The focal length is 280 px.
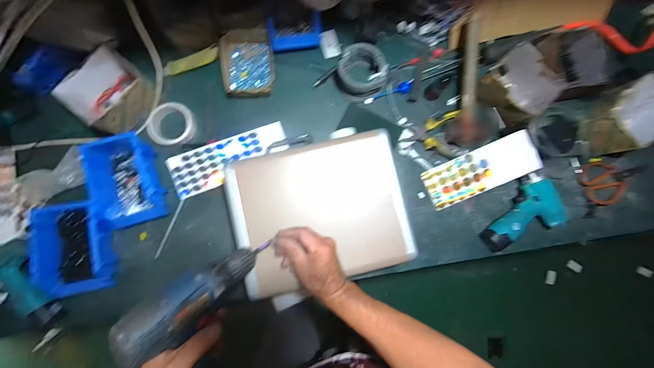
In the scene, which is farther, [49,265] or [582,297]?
[582,297]

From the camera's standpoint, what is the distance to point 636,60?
71.5cm

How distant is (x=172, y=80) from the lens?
2.171 ft

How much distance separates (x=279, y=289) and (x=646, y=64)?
1.030 metres

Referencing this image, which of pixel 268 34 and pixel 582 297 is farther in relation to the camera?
pixel 582 297

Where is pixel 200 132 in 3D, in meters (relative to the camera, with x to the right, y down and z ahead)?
(-0.301, -0.122, 0.671)

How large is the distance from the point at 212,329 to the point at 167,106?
495 mm

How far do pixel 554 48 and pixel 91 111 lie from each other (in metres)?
1.023

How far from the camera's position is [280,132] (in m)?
0.657

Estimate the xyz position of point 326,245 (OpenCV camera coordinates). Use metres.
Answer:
(-0.001, 0.097, 0.440)

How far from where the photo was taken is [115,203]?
61.8 centimetres

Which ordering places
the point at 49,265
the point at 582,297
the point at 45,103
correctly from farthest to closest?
the point at 582,297 → the point at 45,103 → the point at 49,265

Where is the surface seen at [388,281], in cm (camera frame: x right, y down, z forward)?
(36.3, 57.7, 166.5)

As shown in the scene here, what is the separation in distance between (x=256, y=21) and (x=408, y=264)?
0.659 metres

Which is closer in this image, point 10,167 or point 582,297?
point 10,167

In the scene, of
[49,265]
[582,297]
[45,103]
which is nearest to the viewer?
[49,265]

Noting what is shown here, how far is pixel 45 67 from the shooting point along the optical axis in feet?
1.976

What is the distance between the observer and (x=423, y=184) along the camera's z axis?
2.238ft

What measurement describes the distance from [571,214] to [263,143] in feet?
2.575

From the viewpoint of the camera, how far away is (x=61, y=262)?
58.7cm

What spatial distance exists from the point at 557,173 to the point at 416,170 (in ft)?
1.235

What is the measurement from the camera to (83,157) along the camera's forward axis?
565 mm

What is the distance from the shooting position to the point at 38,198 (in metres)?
0.627
